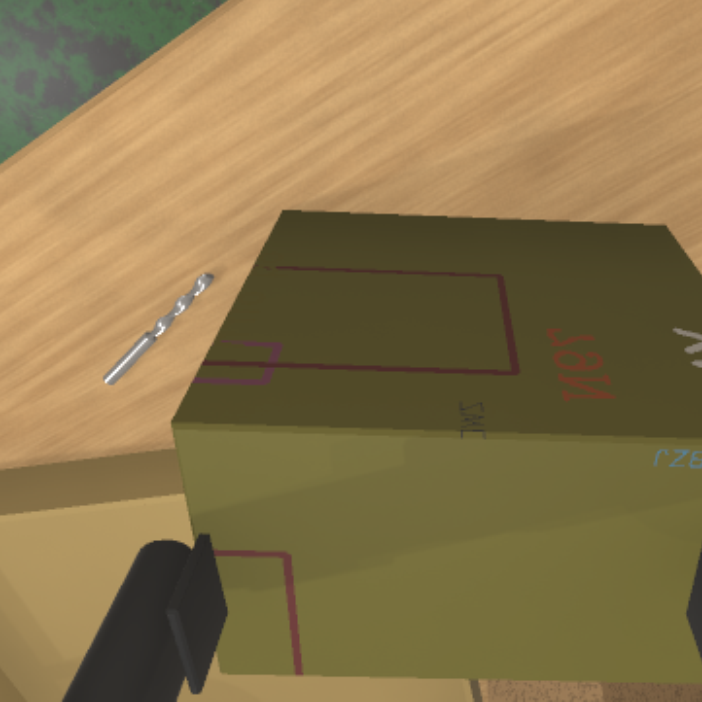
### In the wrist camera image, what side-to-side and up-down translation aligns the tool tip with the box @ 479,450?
right: 0.4 cm, up: 2.6 cm

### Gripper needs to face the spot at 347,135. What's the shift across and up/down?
left: 2.9 cm, up: 5.5 cm

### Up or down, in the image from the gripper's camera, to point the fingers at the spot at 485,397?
up

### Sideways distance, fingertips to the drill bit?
left: 9.1 cm

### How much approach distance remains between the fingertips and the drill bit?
9.5 cm

